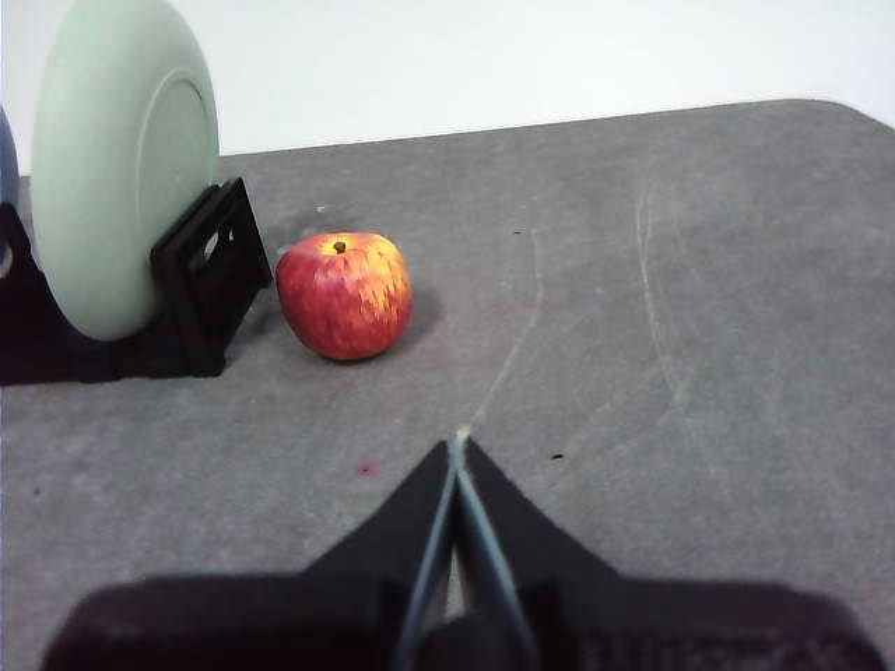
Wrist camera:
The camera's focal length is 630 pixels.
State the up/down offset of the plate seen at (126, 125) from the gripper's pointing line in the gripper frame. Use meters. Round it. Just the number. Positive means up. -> 0.06
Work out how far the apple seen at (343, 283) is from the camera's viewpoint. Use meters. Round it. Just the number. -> 0.33
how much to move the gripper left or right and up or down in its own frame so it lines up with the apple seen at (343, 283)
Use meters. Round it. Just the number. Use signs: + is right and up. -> -0.06, -0.02
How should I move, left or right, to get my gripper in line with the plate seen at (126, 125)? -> left
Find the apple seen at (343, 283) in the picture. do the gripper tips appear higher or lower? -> lower
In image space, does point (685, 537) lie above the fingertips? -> no
